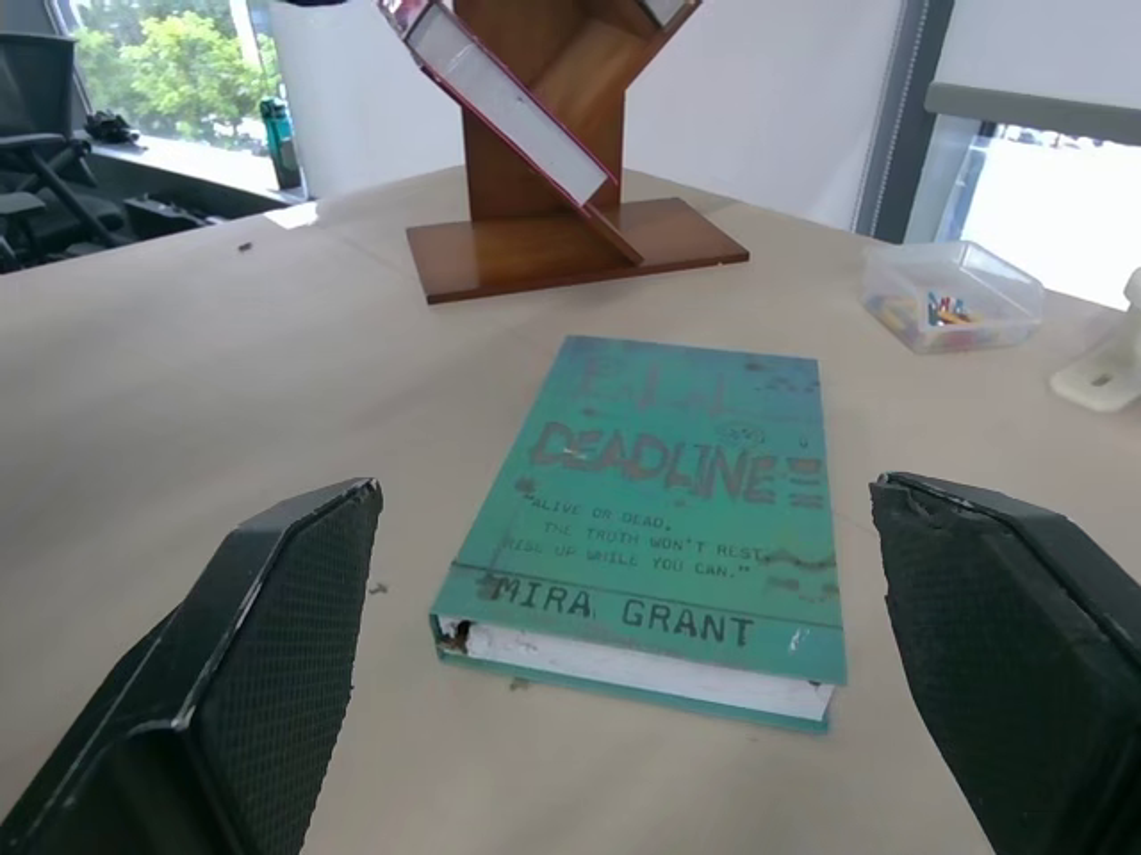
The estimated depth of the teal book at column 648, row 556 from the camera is 0.293m.
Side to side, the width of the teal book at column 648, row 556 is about 0.154m.
